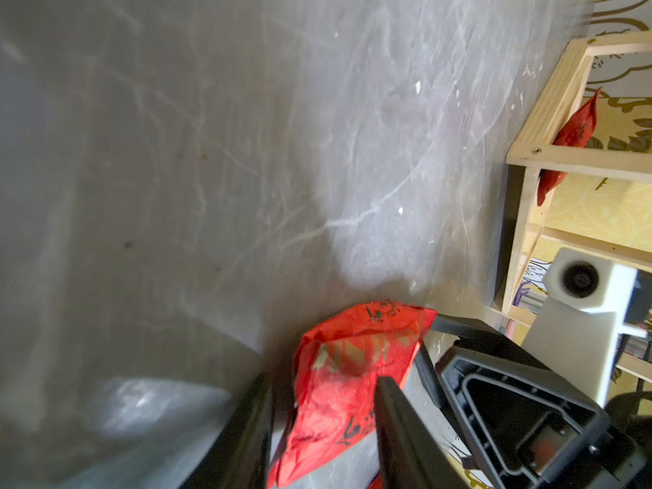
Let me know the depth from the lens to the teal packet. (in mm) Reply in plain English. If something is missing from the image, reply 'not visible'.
not visible
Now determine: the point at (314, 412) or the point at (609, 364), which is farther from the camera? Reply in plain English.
It's the point at (609, 364).
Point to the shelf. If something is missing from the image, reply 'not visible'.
(554, 84)
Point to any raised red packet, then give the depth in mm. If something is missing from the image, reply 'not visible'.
(350, 360), 101mm
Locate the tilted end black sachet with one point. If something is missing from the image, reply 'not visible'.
not visible
